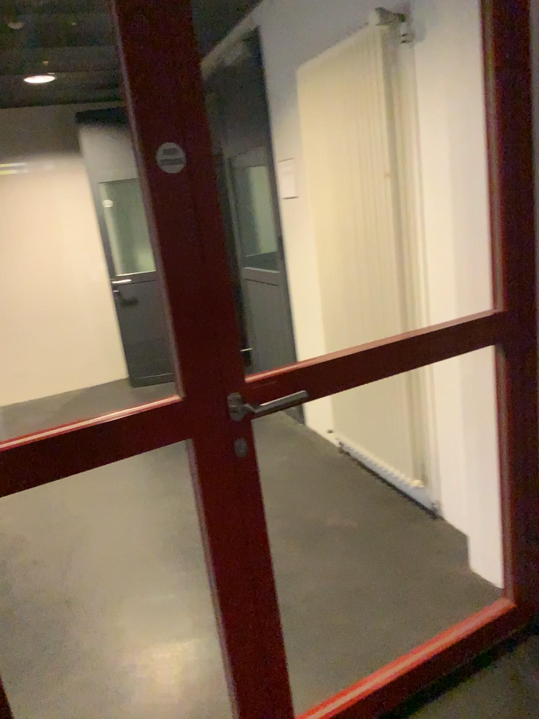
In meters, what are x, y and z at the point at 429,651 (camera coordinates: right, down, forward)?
(0.50, 0.93, 1.85)

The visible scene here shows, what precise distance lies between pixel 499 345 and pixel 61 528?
2.40 meters

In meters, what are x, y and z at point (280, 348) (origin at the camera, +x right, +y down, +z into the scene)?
(0.09, -0.02, 4.20)

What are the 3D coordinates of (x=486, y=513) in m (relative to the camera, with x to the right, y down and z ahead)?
(0.81, 0.60, 2.21)

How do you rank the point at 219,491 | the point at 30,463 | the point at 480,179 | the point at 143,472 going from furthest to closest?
the point at 143,472, the point at 480,179, the point at 219,491, the point at 30,463

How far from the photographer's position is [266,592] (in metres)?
1.46

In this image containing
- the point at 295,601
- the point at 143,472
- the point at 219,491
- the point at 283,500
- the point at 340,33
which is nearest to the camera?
the point at 219,491

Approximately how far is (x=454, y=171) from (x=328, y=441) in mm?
2044

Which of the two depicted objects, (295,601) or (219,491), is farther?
(295,601)

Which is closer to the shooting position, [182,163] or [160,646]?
[182,163]

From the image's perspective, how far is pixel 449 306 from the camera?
215 centimetres

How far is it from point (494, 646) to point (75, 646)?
1.48 metres

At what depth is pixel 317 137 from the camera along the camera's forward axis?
9.59 feet

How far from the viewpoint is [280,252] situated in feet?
12.2

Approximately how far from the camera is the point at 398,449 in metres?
2.88

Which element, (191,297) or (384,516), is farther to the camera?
(384,516)

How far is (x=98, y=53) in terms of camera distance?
3.64 meters

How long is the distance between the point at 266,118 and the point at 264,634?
9.68 ft

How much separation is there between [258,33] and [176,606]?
311 cm

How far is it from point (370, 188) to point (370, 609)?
1.69 meters

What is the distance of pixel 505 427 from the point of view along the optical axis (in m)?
1.84

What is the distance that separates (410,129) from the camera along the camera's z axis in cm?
233

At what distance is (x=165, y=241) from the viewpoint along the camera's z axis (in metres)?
1.21
